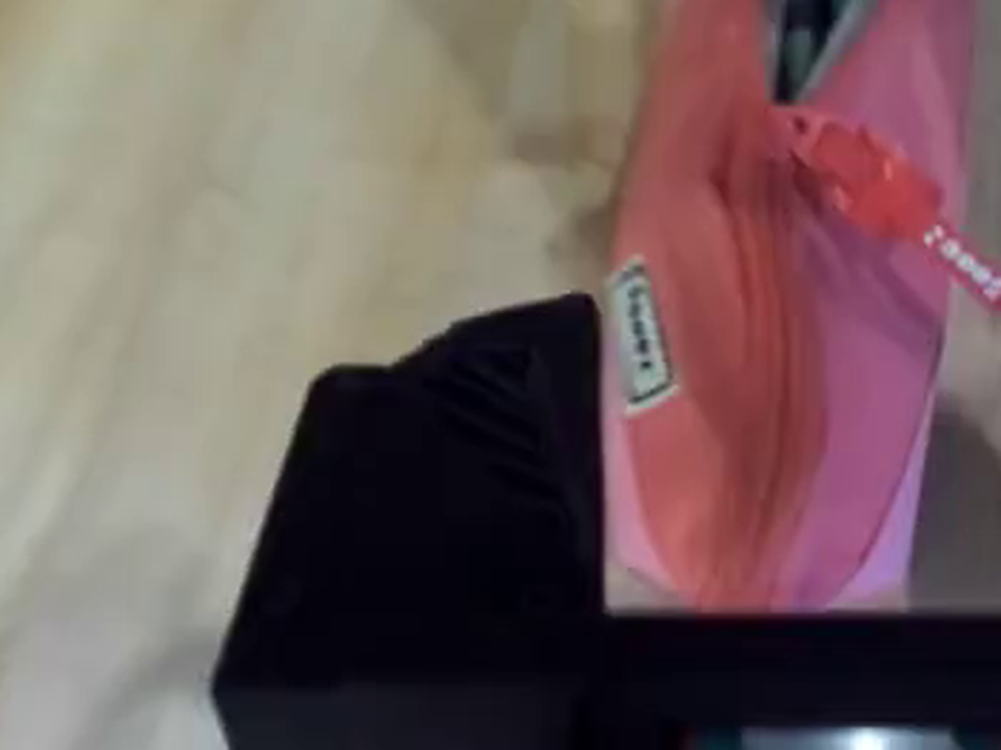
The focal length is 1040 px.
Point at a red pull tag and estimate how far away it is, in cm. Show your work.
Location: (879, 192)
Edge pixels: (876, 235), (926, 177)
Size in pixels = √((926 − 876)² + (235 − 177)²) = 77 px
Actual size ≈ 1.6 cm
Depth = focal length × actual size / size in pixels = 1040 × 1.6 / 77 = 21.6 cm
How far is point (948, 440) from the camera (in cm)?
29.2
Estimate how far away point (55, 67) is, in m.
0.33
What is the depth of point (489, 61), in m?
0.34
